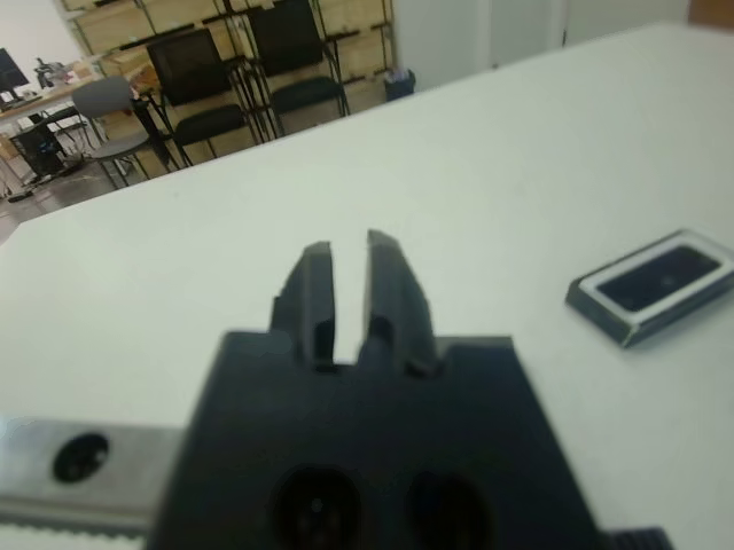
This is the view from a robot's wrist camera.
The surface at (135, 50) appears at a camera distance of 208 cm.
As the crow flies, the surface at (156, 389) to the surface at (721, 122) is 66 cm.
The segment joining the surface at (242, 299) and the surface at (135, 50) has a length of 257 cm.
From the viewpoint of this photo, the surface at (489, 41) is 241 cm away.
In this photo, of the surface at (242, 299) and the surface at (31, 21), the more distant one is the surface at (31, 21).
